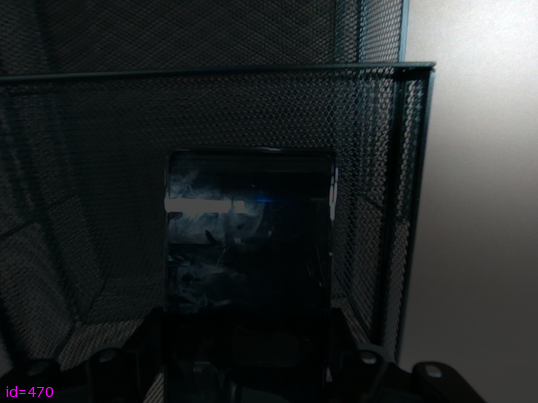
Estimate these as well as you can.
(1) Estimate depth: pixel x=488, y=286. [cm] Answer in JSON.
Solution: {"estimate_cm": 39.3}
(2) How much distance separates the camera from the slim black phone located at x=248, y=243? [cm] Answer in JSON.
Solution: {"estimate_cm": 13.9}
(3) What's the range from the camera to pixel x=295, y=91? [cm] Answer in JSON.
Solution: {"estimate_cm": 29.0}
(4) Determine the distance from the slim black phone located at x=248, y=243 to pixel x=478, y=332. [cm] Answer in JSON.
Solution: {"estimate_cm": 42.0}
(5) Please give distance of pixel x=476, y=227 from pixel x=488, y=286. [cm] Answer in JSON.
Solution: {"estimate_cm": 8.7}
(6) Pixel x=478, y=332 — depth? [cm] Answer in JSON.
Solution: {"estimate_cm": 41.6}
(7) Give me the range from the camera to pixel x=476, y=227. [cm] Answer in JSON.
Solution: {"estimate_cm": 36.3}
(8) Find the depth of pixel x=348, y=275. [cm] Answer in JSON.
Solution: {"estimate_cm": 27.2}
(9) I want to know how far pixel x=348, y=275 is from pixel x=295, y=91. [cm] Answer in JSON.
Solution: {"estimate_cm": 16.7}
